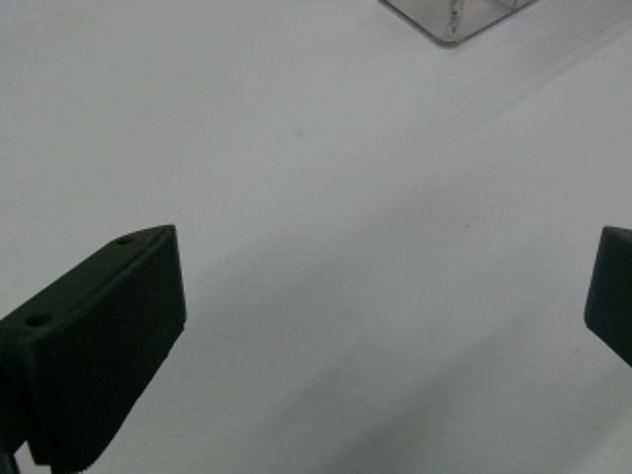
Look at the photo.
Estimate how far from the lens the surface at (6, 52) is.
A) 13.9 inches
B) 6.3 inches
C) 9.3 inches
C)
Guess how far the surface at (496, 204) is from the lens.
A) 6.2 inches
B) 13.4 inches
A)
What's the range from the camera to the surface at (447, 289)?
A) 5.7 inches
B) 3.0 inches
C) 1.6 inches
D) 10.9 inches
A)
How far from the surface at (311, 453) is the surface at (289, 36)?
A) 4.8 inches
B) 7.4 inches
B)
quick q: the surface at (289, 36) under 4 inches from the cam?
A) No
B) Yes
A)
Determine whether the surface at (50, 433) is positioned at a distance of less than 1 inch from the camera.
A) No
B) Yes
A)
